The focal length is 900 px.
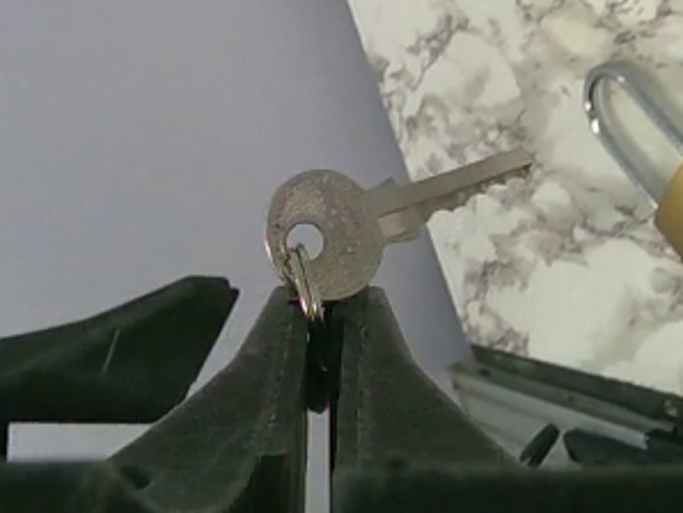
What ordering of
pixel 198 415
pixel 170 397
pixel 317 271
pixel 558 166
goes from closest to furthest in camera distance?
pixel 198 415, pixel 317 271, pixel 170 397, pixel 558 166

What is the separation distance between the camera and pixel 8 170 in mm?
680

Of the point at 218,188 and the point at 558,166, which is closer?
the point at 558,166

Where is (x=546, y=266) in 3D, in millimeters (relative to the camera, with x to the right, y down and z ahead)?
(126, 6, 548)

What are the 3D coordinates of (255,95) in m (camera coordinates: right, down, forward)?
(-0.070, -0.132, 0.727)

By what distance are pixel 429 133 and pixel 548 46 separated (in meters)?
0.193

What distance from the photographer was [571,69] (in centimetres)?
44.0

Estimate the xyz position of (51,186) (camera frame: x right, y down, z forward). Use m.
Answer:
(-0.220, -0.054, 0.688)

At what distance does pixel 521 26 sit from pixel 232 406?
0.412 metres

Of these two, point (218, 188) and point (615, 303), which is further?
point (218, 188)

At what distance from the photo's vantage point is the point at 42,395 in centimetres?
28.2

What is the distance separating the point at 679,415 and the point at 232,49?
0.442 meters

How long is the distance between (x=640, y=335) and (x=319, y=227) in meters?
0.382

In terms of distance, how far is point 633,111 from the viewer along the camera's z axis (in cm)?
40.7

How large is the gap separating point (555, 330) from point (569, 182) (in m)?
0.122

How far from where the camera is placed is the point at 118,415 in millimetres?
297

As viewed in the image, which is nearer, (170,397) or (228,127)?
(170,397)

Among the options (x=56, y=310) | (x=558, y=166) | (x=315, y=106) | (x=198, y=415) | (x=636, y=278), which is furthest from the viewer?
(x=315, y=106)

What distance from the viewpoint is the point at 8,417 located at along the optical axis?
11.36 inches

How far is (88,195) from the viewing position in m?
0.695

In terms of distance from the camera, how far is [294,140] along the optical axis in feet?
2.411

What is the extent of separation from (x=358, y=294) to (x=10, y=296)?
60.0 centimetres

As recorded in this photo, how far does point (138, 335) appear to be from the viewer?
271 mm
